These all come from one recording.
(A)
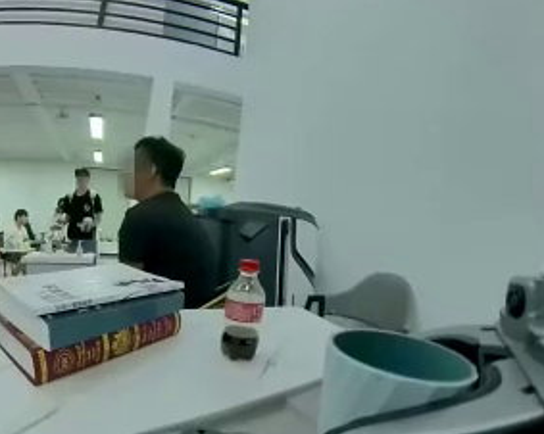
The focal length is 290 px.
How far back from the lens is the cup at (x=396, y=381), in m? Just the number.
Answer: 0.11
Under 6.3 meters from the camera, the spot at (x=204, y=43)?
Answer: Yes.
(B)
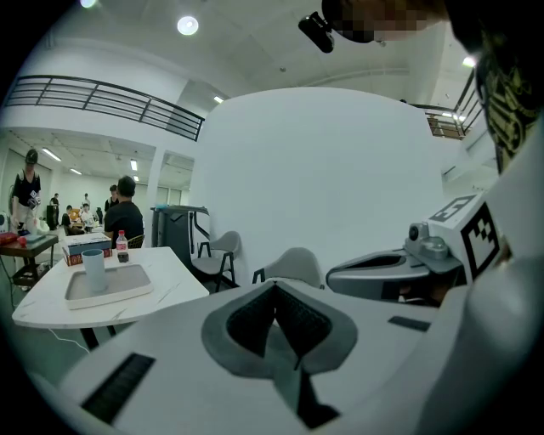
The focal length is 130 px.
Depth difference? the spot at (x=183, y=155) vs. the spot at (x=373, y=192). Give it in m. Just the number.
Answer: 1.71
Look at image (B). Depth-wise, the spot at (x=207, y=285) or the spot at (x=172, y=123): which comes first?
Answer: spot at (x=207, y=285)
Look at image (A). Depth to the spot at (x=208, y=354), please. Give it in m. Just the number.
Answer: 0.42
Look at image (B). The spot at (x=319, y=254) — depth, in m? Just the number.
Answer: 1.01
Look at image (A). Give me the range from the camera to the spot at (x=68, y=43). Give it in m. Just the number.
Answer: 2.28
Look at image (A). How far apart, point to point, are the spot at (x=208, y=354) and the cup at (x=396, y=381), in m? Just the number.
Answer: 0.38
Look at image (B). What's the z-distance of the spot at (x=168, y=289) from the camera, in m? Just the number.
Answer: 0.35
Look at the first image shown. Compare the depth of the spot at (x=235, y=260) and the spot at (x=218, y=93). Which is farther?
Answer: spot at (x=218, y=93)
